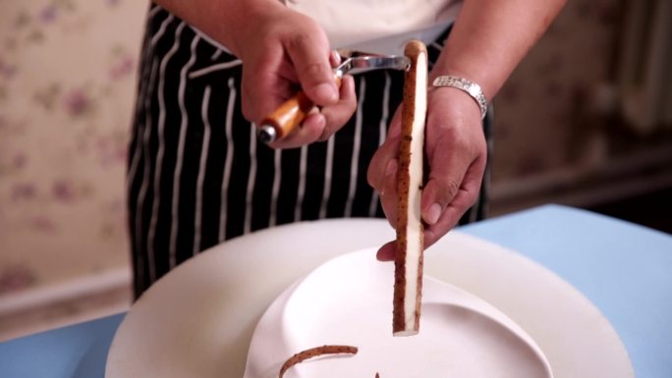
Q: Identify the one closer to the camera: the spot at pixel (386, 19) or the peeled yam.
(a) the peeled yam
(b) the spot at pixel (386, 19)
A: a
Q: So how far is the peeler at (306, 105) from the peeled yam at (410, 196)?
(a) 0.15 metres
(b) 0.30 metres
(c) 0.07 metres
A: a
Q: If I'm looking through this camera, how far away is the spot at pixel (215, 215)?
(a) 1.83 metres
(b) 0.91 metres
A: a
